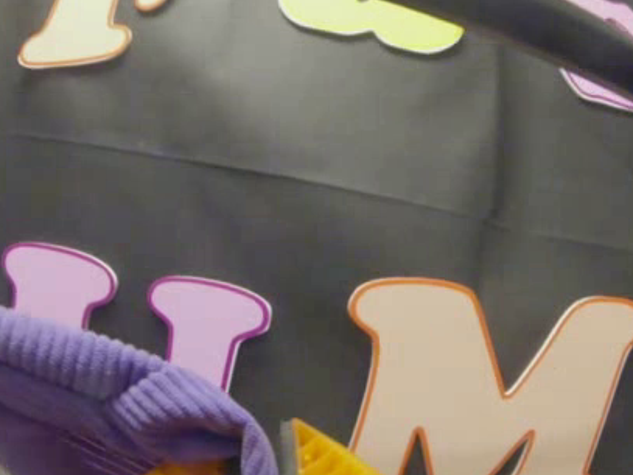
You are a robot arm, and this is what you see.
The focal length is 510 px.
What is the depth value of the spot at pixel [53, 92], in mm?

524 millimeters

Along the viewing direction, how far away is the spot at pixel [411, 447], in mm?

440 millimeters

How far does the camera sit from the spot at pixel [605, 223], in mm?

533 millimeters

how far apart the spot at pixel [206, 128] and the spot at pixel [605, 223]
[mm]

484 millimeters

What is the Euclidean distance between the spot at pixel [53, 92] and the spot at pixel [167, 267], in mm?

295 millimeters

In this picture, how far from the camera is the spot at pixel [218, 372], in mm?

448 millimeters

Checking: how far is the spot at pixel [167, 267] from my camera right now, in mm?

474 millimeters

